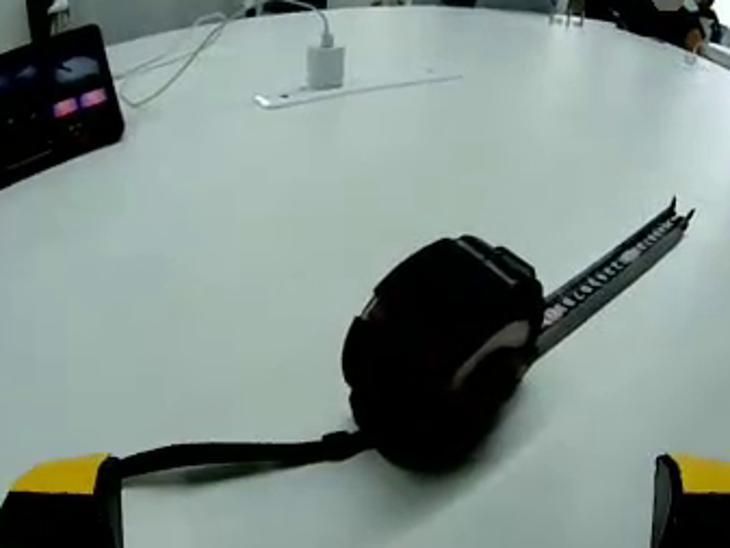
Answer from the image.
Question: Estimate depth: pixel (x=321, y=105).
Answer: 51.2 centimeters

Question: Pick the nearer of pixel (x=637, y=393) and pixel (x=627, y=59).
Answer: pixel (x=637, y=393)

Question: distance from camera to pixel (x=198, y=425)?
Answer: 20.3 centimeters

